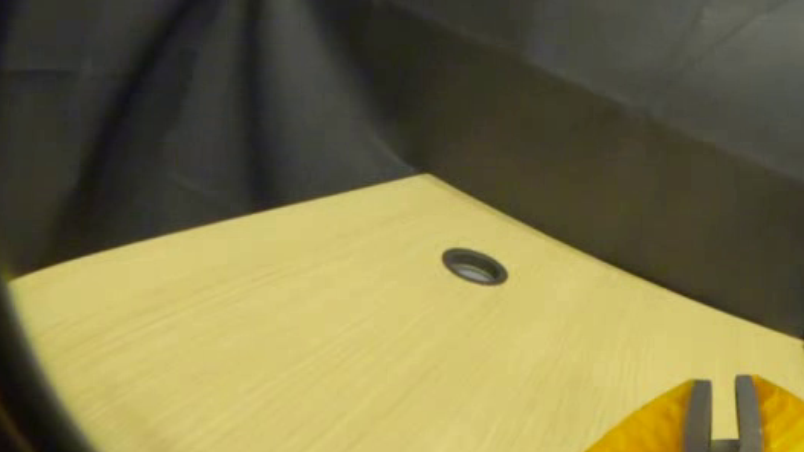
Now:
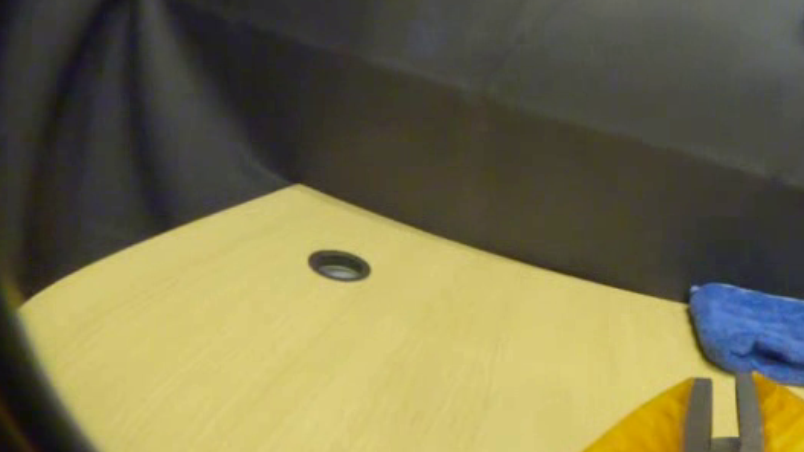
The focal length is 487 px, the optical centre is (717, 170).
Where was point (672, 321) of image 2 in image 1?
[794, 357]
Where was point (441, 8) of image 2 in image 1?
[608, 19]
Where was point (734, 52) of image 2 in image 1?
out of view
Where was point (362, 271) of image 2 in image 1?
[496, 274]
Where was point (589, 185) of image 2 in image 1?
[736, 215]
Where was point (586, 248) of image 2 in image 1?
[720, 276]
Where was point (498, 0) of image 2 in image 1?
[668, 20]
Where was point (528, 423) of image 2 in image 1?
hidden
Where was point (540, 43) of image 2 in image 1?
[708, 68]
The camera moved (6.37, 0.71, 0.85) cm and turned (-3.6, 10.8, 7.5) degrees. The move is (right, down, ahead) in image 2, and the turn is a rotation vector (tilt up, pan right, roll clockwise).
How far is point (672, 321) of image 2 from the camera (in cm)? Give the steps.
Same point in image 1: (794, 357)
Lens distortion: too large to triangulate
Estimated depth ≈ 50.5 cm
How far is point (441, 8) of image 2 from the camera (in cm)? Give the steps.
Same point in image 1: (608, 19)
Lens distortion: too large to triangulate
Estimated depth ≈ 42.4 cm
